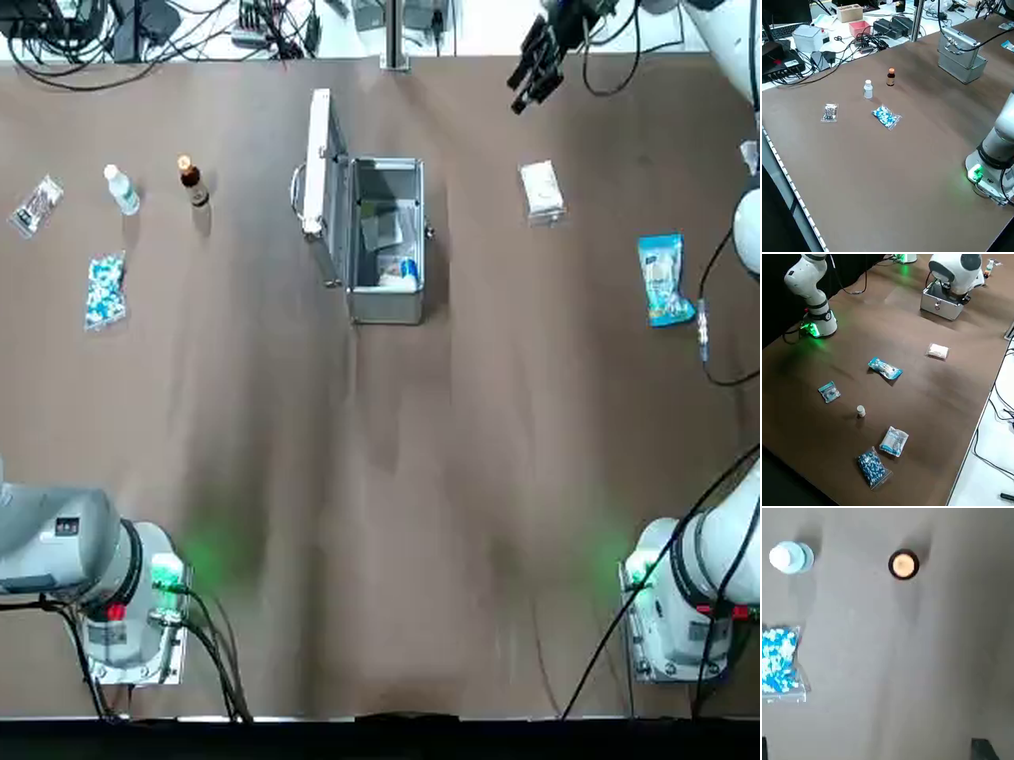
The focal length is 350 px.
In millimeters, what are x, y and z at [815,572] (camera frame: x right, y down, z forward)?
(-120, -101, 571)

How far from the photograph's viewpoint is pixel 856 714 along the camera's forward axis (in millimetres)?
617

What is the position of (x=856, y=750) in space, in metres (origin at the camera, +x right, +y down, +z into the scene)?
(-0.058, 0.212, 0.631)

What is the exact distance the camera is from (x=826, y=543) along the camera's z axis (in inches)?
22.07

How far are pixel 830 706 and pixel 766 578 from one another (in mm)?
245

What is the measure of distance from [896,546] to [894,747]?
0.35 meters

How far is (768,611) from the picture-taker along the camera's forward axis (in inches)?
23.19

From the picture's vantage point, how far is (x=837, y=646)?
1.950 ft

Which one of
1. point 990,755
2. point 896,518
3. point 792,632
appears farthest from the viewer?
point 792,632

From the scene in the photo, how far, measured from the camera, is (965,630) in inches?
22.69

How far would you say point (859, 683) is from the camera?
0.60m

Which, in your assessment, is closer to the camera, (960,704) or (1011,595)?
(1011,595)

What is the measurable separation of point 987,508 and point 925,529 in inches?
3.95

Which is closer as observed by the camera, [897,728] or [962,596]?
[962,596]

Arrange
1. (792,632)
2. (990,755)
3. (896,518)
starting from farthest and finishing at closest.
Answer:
(792,632) > (896,518) > (990,755)

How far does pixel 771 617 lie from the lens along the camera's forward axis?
1.938 feet

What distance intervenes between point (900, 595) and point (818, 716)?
0.26 meters

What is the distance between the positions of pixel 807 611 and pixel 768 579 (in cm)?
8.5

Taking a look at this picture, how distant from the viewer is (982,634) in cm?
57.6

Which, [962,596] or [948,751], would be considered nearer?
[962,596]

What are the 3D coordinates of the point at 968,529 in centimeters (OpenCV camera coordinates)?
(12.6, -16.6, 54.4)

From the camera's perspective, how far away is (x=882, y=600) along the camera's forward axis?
574mm

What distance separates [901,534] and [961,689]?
279 millimetres
